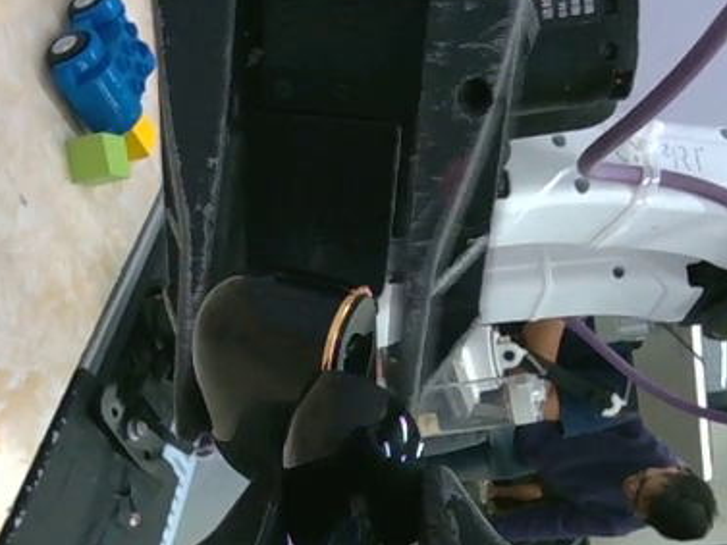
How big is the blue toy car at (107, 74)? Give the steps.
Physical size ≈ 7.8 cm
Edge pixels: (69, 8), (134, 121)
Size in the image = sqrt((134 - 69)^2 + (121 - 8)^2) = 130 px
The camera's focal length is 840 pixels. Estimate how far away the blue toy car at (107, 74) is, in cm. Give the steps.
Distance = focal length * physical size / size in the image = 840 * 7.8 / 130 = 50.4 cm
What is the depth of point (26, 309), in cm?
43.5
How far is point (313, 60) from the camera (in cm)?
19.9
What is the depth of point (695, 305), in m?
0.474
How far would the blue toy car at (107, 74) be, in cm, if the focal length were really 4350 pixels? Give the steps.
Distance = focal length * physical size / size in the image = 4350 * 7.8 / 130 = 261.0 cm
